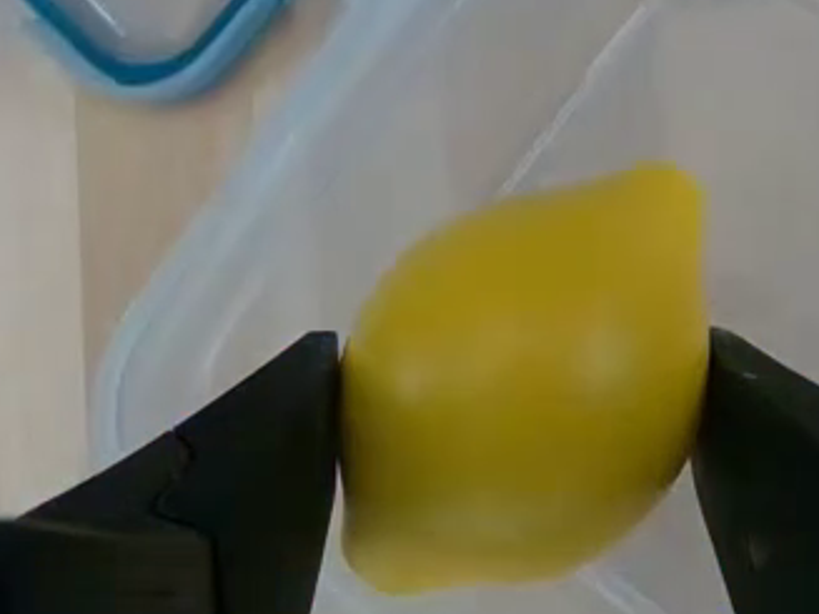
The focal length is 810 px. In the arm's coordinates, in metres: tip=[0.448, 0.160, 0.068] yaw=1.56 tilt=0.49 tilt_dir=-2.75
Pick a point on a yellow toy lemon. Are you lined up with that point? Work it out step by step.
Yellow toy lemon: pixel (527, 349)
Where the gripper would land: (518, 370)
Offset right in the picture ≈ 0.004 m
Offset up in the picture ≈ 0.004 m
Picture right, in the arm's axes = (cos(yaw), sin(yaw)) = (cos(1.56), sin(1.56)) = (0.011, 1.000)
Picture up, in the arm's axes = (-sin(yaw), cos(yaw)) = (-1.000, 0.011)
Move = offset right × picture right + offset up × picture up = 0.004 × (0.011, 1.000) + 0.004 × (-1.000, 0.011) = (-0.004, 0.004) m
Target = tip + move = (0.448, 0.160) + (-0.004, 0.004) = (0.444, 0.164) m
Length of the move = √((-0.004)² + 0.004²) = 0.006 m
Lined up (within 0.02 m)? 0.006 < 0.02, so yes
